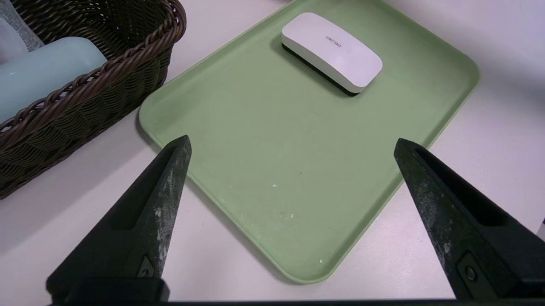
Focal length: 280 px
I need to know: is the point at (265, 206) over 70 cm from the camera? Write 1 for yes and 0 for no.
0
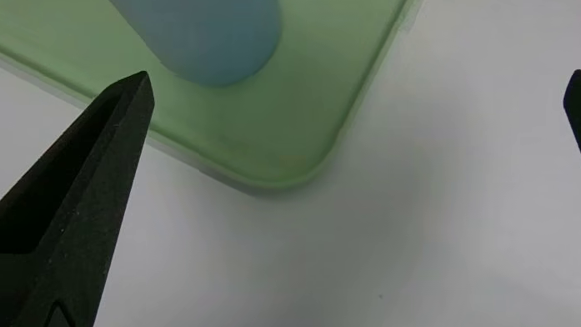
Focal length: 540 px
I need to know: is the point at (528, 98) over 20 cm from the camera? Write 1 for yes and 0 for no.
1
